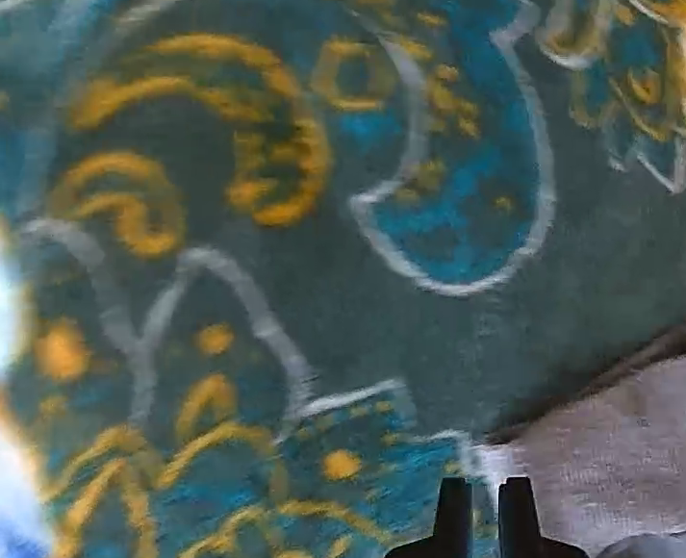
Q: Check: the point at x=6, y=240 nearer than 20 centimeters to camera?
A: Yes.
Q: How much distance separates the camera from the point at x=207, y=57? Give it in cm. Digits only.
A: 12.0
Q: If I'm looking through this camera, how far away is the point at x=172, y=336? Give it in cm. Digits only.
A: 12.5
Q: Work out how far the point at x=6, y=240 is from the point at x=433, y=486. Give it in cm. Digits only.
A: 12.1
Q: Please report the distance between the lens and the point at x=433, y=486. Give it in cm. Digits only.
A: 14.9
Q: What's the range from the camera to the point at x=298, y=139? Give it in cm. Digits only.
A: 12.9
